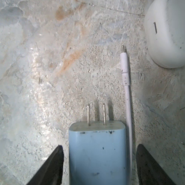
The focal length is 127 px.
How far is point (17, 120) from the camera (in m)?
0.113
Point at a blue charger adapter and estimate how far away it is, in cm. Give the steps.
Pixel: (96, 163)
Endpoints: (69, 157), (128, 156)
Span in the image = √((128 - 69)² + (157 - 156)²) = 59 px
True span ≈ 4.3 cm
Depth = focal length · true span / span in the image = 127 · 4.3 / 59 = 9.3 cm
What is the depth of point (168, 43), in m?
0.098
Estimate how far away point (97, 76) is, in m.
0.120
